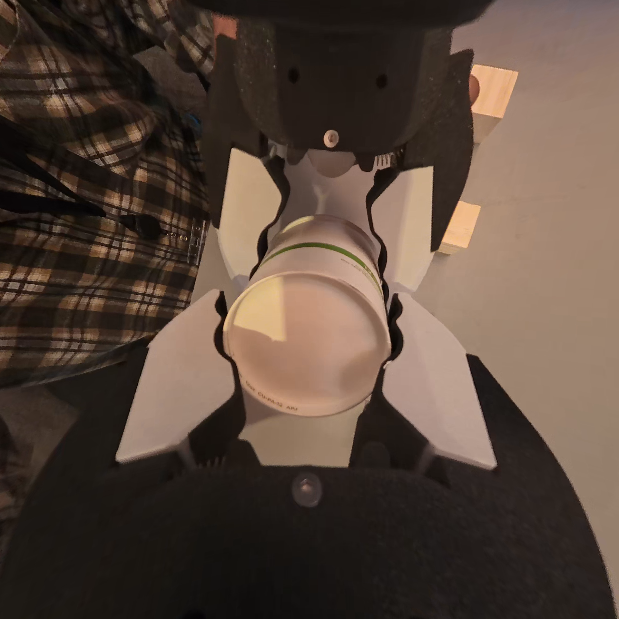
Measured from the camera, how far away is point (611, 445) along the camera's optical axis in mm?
259

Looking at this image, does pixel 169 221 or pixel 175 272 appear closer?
pixel 169 221

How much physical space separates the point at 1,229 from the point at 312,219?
30.0 centimetres

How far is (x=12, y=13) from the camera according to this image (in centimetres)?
20.7

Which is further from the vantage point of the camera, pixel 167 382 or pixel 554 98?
pixel 554 98

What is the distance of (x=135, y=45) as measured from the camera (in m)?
0.27

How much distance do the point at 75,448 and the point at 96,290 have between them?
33.3 centimetres

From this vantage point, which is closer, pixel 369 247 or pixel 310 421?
pixel 369 247

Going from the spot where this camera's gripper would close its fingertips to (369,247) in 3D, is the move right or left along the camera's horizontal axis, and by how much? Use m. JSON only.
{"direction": "right", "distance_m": 0.035}

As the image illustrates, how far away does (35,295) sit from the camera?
26.7cm

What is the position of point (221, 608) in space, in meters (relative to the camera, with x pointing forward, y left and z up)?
(0.036, 0.012, -0.042)

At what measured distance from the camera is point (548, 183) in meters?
0.26

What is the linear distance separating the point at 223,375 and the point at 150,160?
1.233 ft

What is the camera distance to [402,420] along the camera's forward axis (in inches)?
2.59

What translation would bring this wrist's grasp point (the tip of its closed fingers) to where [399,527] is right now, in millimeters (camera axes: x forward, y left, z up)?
(-99, -15, -46)

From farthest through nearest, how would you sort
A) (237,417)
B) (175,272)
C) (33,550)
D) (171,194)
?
(175,272), (171,194), (237,417), (33,550)

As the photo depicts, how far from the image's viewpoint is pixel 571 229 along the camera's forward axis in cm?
25.6

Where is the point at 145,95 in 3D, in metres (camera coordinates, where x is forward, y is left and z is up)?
(0.330, 0.209, 0.272)

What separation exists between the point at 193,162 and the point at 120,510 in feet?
1.55

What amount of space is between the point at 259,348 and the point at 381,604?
0.08 meters

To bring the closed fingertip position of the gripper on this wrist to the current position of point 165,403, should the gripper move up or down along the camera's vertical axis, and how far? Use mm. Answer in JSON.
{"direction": "down", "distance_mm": 34}

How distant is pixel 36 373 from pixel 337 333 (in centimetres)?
35.0

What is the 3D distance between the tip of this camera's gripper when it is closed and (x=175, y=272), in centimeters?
31.9

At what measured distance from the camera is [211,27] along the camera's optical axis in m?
0.21

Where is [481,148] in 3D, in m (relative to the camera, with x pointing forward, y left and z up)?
(0.264, -0.175, 0.163)

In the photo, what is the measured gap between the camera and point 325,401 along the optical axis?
10.6cm

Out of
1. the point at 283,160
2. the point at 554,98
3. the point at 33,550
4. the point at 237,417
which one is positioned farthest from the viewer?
the point at 554,98
